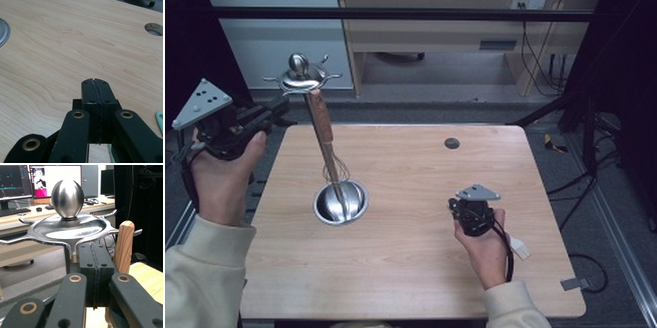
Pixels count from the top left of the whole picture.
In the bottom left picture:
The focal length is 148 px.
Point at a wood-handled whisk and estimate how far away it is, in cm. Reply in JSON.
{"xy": [123, 246], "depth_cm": 13.9}
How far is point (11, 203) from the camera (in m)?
1.744
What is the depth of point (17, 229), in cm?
128.0
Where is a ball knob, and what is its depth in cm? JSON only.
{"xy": [67, 193], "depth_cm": 13.7}
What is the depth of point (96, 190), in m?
4.225
